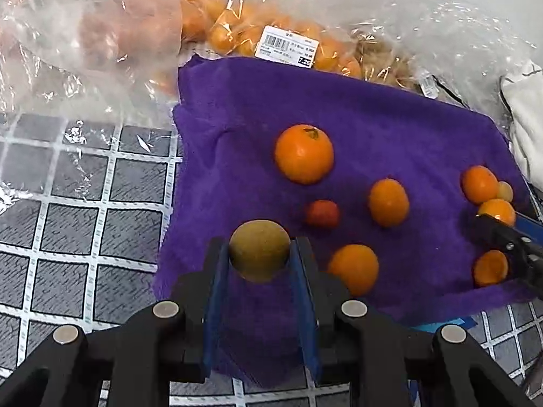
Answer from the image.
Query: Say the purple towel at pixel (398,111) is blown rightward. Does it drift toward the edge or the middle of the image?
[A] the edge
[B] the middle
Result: [A] the edge
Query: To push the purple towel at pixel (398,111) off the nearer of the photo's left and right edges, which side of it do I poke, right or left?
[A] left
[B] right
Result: [A] left
